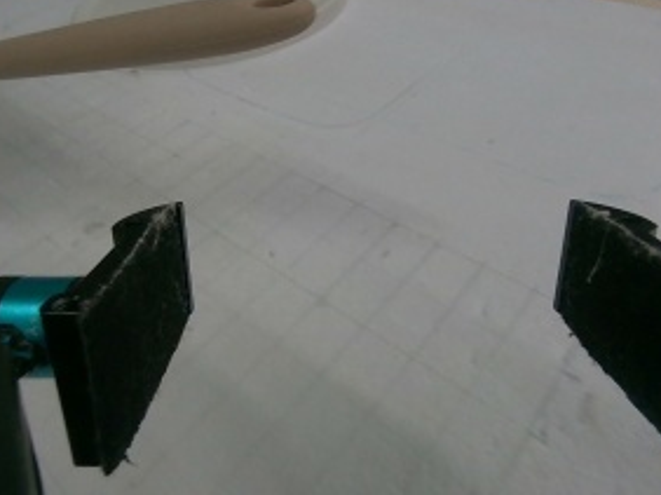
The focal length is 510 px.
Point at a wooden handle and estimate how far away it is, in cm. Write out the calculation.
Pixel: (71, 55)
Endpoints: (112, 16), (121, 67)
Span in pixels = √((121 − 112)² + (67 − 16)²) = 52 px
Physical span ≈ 1.5 cm
Depth = focal length × physical span / span in pixels = 510 × 1.5 / 52 = 14.7 cm
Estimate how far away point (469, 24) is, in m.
0.34
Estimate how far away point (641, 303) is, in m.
0.08
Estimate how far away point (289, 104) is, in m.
0.28
